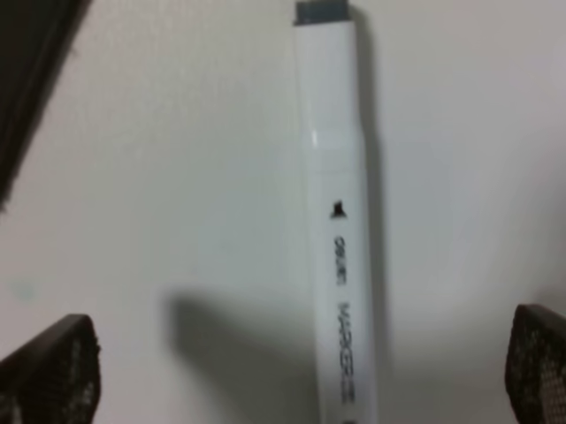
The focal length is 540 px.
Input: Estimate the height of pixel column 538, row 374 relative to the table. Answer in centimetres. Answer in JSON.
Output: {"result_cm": 4.5}
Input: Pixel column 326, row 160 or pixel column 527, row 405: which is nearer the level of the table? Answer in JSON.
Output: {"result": "pixel column 326, row 160"}
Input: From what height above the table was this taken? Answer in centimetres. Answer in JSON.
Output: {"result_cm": 13.5}
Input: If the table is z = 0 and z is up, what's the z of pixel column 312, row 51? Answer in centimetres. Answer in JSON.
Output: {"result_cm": 1.5}
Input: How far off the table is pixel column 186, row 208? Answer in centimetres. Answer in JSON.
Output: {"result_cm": 0.0}
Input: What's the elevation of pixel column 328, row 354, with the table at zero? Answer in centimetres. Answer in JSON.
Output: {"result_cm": 1.6}
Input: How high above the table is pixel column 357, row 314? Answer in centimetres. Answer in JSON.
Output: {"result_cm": 1.6}
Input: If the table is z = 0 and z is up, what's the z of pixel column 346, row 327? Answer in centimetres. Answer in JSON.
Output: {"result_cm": 1.6}
